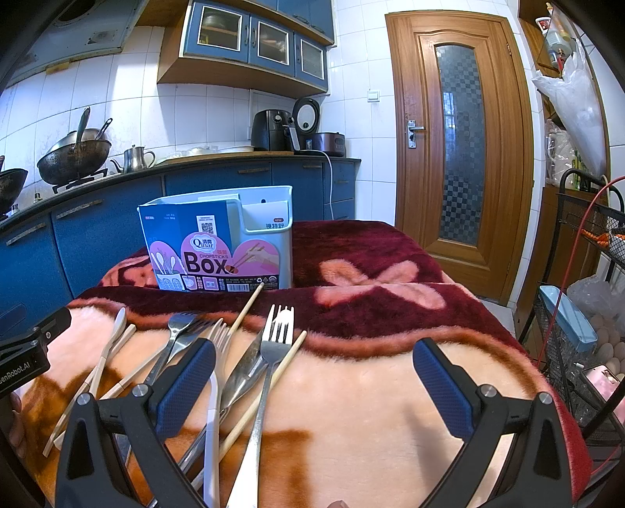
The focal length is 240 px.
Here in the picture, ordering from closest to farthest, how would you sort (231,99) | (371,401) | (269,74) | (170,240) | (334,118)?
(371,401) → (170,240) → (269,74) → (231,99) → (334,118)

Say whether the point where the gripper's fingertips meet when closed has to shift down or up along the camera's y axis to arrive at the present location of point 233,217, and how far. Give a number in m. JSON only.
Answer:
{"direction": "up", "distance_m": 0.090}

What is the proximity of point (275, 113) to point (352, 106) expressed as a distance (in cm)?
59.6

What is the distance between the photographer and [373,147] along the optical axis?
4.488 feet

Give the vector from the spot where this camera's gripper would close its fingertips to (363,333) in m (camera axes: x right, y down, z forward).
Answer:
(0.041, 0.016, 0.063)

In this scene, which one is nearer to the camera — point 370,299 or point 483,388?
point 483,388

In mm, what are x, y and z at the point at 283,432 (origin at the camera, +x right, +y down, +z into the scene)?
(-16, 91, 112)

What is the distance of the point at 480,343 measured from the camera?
0.162m

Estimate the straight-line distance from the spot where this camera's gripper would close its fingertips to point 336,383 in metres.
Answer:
0.044

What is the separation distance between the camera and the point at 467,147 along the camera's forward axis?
1.013 meters

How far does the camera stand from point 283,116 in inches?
43.24

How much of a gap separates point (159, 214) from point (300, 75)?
1446 millimetres

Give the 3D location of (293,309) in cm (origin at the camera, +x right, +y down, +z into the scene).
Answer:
(-1.9, 3.6, 22.8)

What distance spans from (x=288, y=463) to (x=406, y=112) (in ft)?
5.183

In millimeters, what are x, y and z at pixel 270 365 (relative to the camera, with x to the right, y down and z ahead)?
(-31, 67, 160)

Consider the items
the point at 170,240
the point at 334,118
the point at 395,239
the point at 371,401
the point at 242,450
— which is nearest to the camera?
the point at 242,450

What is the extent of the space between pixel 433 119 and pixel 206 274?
1.444 metres

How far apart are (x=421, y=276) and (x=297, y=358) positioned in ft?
0.724

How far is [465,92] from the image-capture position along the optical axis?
33.96 inches

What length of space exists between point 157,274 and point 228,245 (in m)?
0.121

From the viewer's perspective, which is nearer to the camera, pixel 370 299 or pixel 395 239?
pixel 370 299

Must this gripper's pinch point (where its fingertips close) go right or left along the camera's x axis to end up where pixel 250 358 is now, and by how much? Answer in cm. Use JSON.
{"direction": "left", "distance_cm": 4.8}

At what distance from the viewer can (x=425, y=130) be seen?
111.0cm

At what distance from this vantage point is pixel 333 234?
18.20 inches

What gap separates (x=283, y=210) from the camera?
0.939 ft

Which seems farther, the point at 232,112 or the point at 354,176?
the point at 354,176

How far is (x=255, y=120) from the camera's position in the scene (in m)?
1.125
